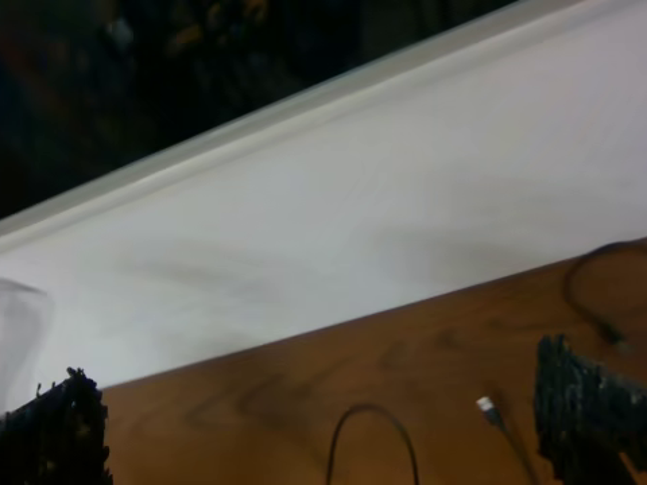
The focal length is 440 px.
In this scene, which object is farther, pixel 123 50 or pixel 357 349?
pixel 123 50

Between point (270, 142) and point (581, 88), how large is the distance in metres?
0.347

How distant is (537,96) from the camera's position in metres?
0.488

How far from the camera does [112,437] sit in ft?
2.471

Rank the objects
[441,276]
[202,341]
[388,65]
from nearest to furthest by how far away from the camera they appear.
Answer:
1. [388,65]
2. [441,276]
3. [202,341]

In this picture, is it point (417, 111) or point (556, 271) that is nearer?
point (417, 111)

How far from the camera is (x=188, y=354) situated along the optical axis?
779mm

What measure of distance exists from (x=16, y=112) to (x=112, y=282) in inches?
46.33

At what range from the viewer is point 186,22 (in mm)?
1487

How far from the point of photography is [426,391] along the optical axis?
0.621m

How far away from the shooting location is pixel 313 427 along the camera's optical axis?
0.639 metres

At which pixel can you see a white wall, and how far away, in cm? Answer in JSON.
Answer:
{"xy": [387, 189], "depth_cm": 56.1}

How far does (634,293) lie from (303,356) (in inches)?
19.24

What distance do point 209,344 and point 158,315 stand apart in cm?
10.9

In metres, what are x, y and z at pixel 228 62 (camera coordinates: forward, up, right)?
(1.596, 0.666, -0.353)

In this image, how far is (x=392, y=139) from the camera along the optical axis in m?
0.514

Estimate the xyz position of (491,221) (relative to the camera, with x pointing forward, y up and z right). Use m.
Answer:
(0.609, 0.029, 0.229)

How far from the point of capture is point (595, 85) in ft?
1.585

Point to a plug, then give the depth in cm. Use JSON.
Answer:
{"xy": [488, 404], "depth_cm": 57.6}
